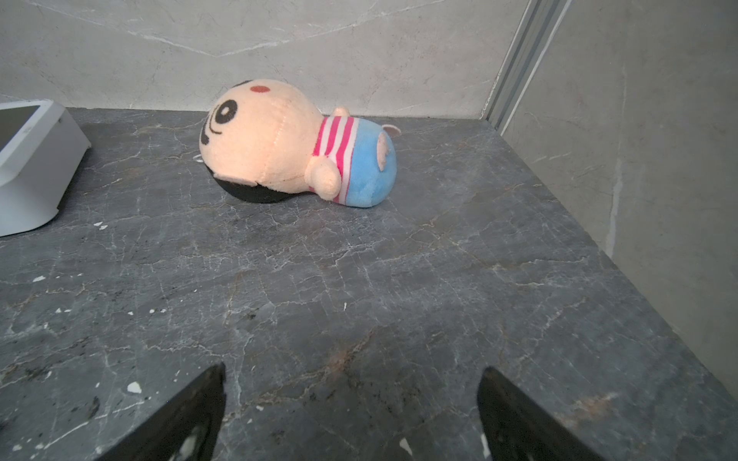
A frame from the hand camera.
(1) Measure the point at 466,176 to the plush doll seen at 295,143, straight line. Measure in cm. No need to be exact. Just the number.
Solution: 21
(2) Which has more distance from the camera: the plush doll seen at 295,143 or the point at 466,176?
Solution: point at 466,176
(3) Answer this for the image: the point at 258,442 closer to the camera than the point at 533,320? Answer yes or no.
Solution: yes
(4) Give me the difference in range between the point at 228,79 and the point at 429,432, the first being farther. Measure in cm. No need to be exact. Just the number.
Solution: 23
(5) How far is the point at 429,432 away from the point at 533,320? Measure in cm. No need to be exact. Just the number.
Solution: 12
